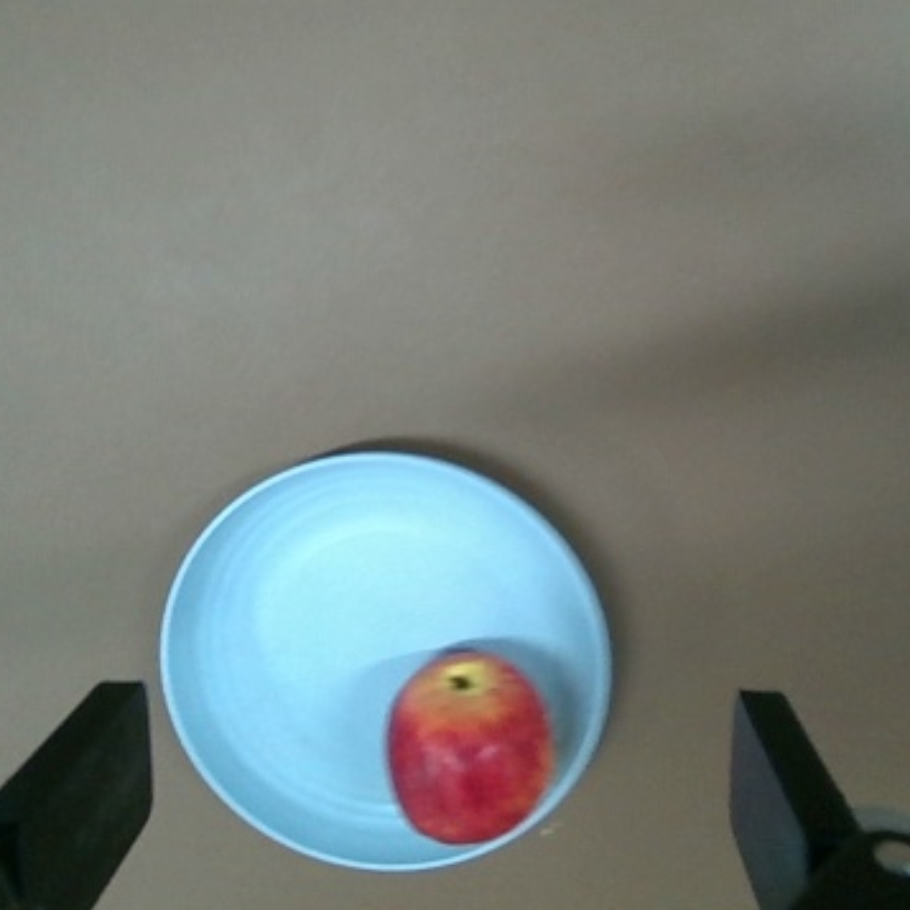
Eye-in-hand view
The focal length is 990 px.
From the lens, the apple at pixel (x=472, y=740) is about 39.7 cm away.
The estimated width of the apple at pixel (x=472, y=740) is 6.7 cm.
Along the camera's viewing axis, the light blue round plastic plate at pixel (x=358, y=567) is 44.7 cm out.
